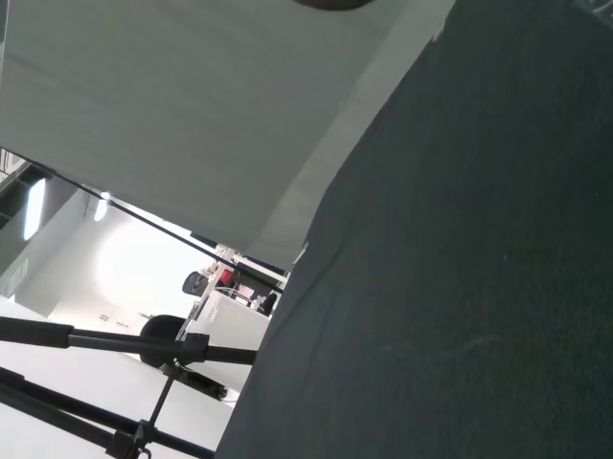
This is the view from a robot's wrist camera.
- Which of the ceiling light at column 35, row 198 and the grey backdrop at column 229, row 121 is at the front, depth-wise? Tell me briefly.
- Closer: the grey backdrop
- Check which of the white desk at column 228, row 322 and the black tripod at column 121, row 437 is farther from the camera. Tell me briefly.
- The white desk, I'd say.
